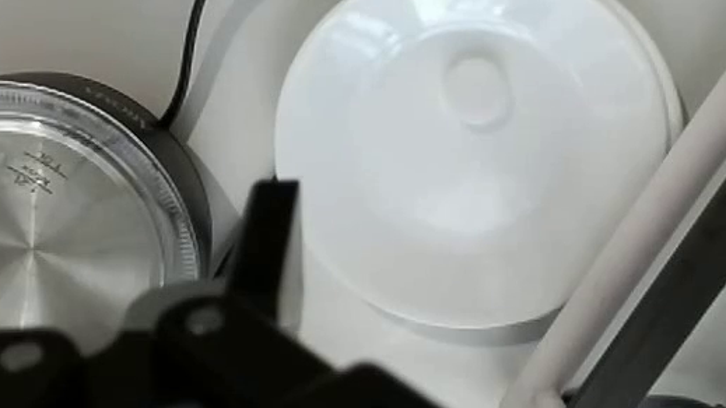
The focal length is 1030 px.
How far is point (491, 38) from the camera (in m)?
0.44
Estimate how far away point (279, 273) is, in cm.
12.6
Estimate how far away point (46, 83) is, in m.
0.44
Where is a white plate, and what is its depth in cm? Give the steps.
Location: (472, 105)
Endpoints: (314, 29), (609, 232)
Size in the image = √((609 - 314)² + (232 - 29)²) = 358 px
Physical size ≈ 16.1 cm
Distance = focal length × physical size / size in the image = 1030 × 16.1 / 358 = 46.3 cm
